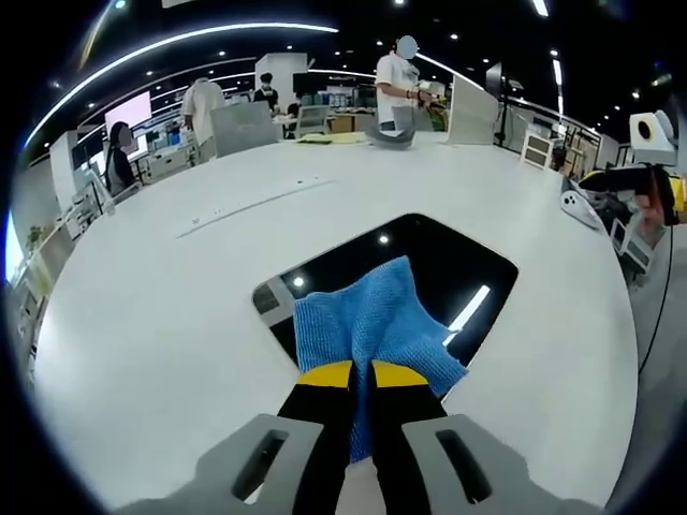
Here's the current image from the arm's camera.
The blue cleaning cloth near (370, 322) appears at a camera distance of 13 cm.
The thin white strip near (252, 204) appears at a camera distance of 32 cm.
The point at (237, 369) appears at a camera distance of 13 cm.
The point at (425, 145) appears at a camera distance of 80 cm.
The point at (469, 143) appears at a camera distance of 102 cm.
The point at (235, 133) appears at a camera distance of 115 cm.
